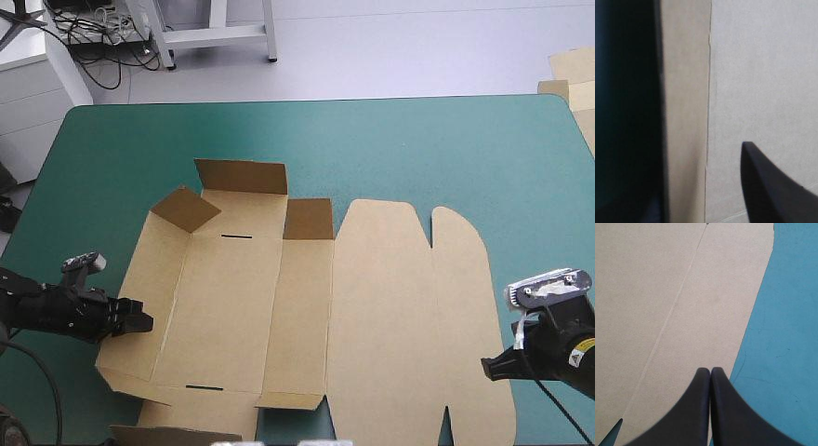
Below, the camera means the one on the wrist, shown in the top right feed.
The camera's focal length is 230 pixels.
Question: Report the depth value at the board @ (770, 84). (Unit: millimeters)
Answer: Approximately 218 mm.

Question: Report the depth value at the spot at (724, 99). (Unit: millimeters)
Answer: Approximately 194 mm.

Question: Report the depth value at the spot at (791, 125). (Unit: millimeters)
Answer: Approximately 241 mm.

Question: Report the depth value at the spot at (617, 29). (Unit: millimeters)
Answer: Approximately 139 mm.

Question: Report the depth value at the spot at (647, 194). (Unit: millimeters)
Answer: Approximately 75 mm.

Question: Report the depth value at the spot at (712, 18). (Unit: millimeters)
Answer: Approximately 177 mm.

